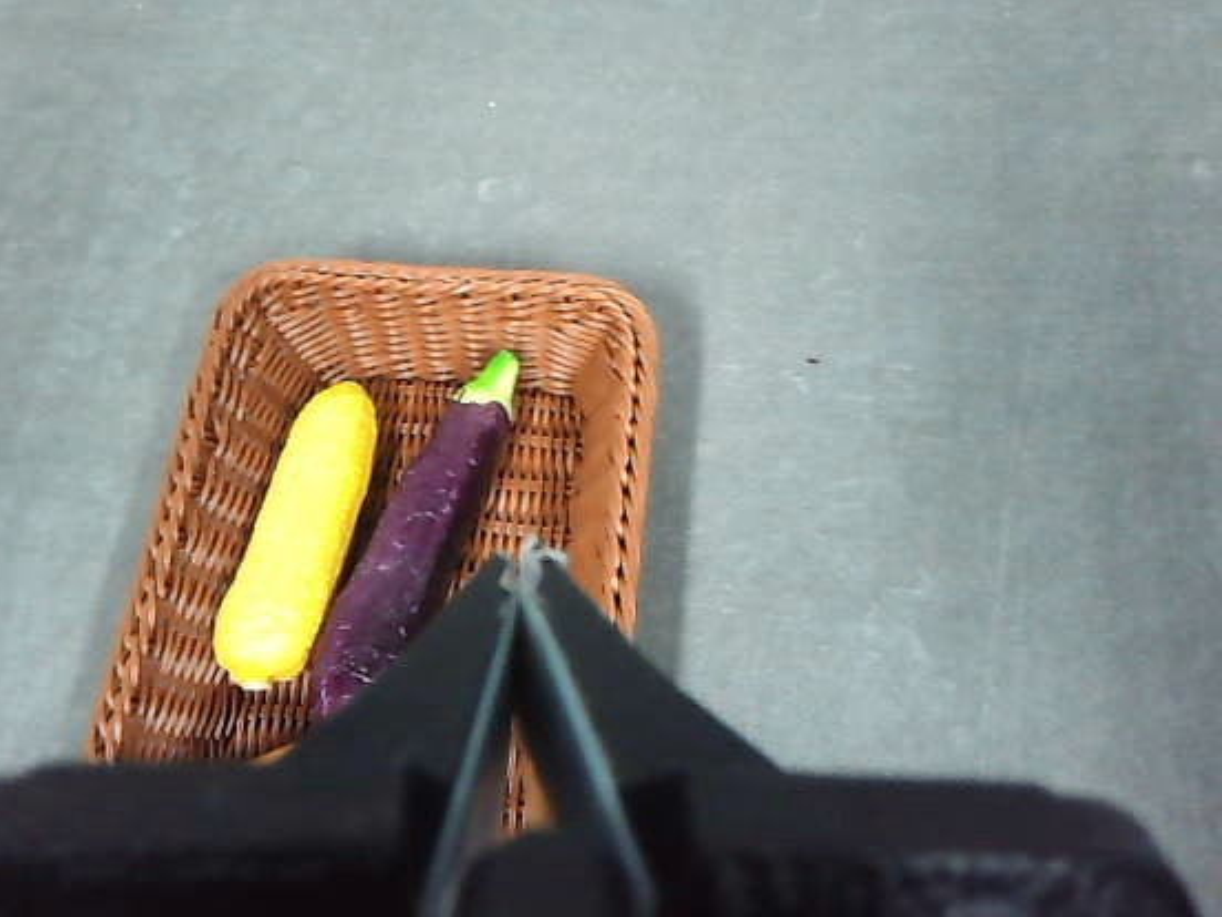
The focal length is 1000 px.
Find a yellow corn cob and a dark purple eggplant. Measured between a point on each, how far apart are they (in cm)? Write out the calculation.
Yellow corn cob: at (280, 594), depth ≈ 39.7 cm
Dark purple eggplant: at (428, 519), depth ≈ 41.1 cm
Difference across the image ≈ 6.4 cm
Depth difference = 41.1 - 39.7 = 1.4 cm
Distance = √(difference across the image² + depth difference²) = √(6.4² + 1.4²) = 6.6 cm
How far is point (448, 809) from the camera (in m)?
0.07
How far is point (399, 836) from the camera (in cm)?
5.3
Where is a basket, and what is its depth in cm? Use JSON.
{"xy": [304, 324], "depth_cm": 46.5}
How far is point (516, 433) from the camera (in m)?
0.47
